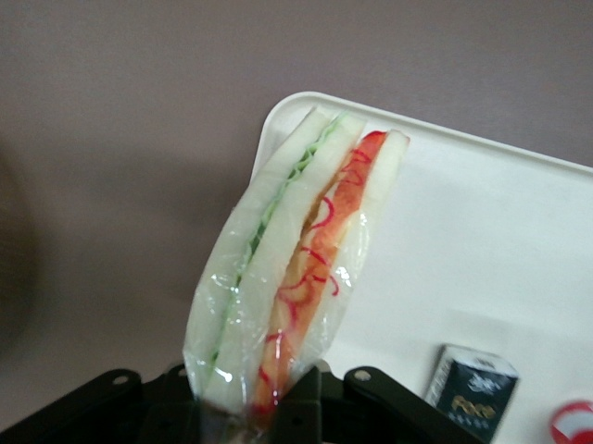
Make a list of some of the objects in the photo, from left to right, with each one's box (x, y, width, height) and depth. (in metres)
white tray: [254, 92, 339, 352], 0.283 m
dark green small box: [425, 345, 94, 98], 0.288 m

